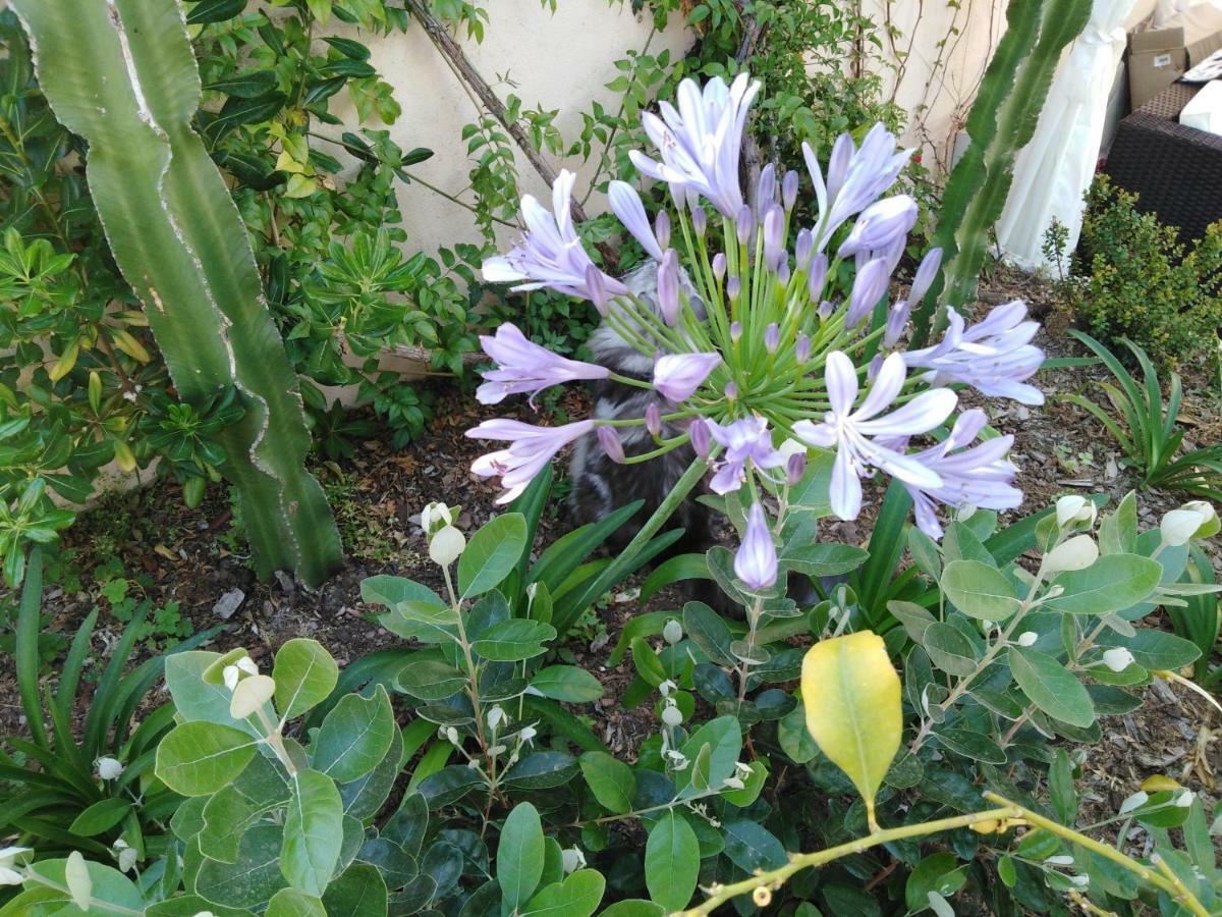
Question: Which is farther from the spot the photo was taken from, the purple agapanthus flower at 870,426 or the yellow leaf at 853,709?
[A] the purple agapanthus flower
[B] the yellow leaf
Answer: [A]

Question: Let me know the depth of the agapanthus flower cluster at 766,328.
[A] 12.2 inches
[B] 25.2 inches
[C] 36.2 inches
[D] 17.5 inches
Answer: [D]

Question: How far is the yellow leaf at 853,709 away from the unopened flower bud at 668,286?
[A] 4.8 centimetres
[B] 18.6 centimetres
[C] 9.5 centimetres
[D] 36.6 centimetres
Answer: [B]

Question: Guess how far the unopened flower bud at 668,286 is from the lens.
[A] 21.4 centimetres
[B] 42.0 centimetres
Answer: [B]

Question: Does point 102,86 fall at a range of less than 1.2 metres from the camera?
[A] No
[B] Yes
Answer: [B]

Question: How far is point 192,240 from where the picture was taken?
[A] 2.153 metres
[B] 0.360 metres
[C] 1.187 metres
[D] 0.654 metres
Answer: [D]

